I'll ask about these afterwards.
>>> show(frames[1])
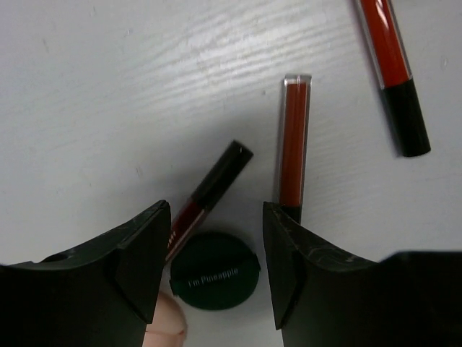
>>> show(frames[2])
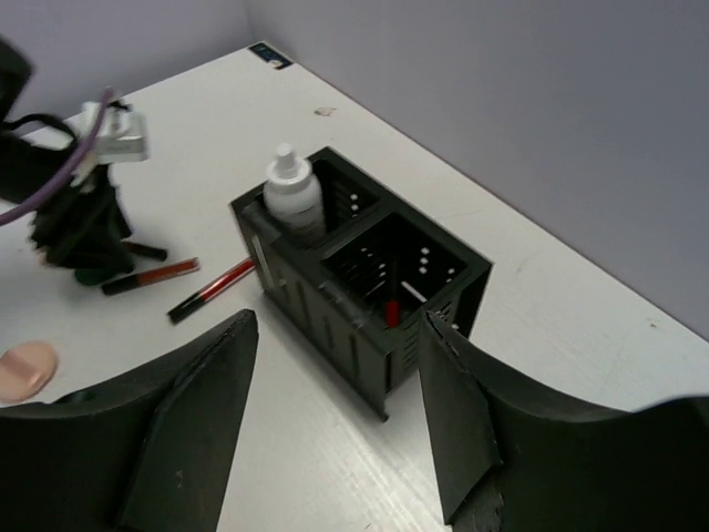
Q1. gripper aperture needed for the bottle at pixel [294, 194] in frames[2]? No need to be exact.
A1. Around 5 cm.

